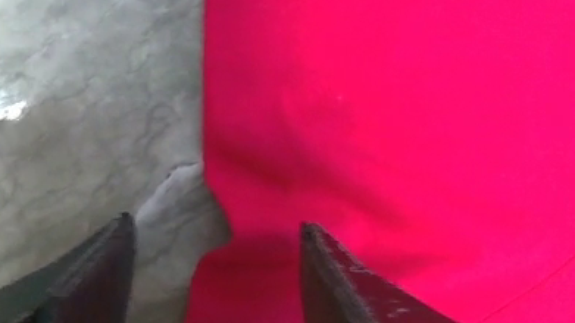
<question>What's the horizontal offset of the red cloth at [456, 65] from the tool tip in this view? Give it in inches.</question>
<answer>2.8 inches right</answer>
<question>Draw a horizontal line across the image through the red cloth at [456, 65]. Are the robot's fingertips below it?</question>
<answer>yes</answer>
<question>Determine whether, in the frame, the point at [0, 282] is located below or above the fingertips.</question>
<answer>below</answer>
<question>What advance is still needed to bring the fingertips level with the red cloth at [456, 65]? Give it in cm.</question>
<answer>5.1 centimetres</answer>
